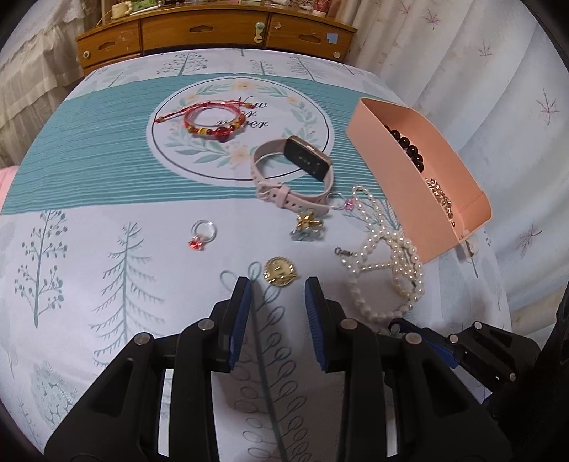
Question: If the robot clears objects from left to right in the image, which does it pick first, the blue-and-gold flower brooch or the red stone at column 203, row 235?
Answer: The red stone

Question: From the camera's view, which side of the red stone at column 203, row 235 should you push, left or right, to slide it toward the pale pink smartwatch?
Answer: Left

